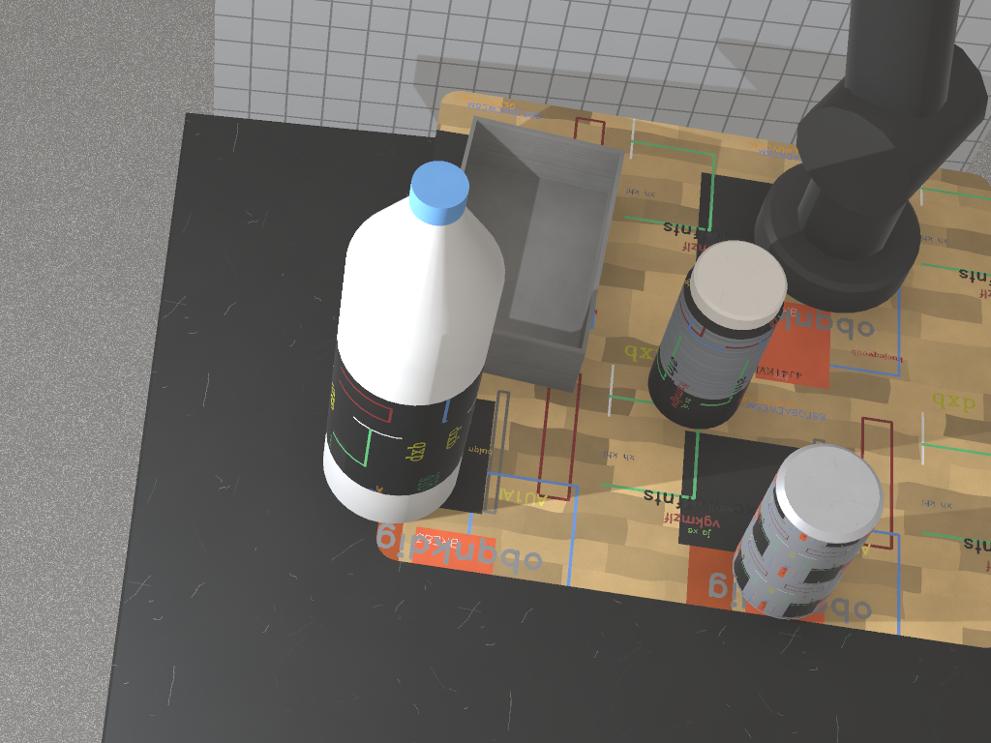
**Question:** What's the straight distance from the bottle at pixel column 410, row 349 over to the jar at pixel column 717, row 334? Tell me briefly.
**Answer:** Approximately 0.23 m.

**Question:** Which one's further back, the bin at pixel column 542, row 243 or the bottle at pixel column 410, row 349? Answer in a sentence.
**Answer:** The bin sits farther back.

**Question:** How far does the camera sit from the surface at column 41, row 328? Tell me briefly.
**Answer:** Close to 2.41 m.

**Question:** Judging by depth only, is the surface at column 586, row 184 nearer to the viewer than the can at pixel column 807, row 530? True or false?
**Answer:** false

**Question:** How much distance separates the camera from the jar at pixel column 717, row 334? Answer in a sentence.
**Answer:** I'd estimate 1.25 m.

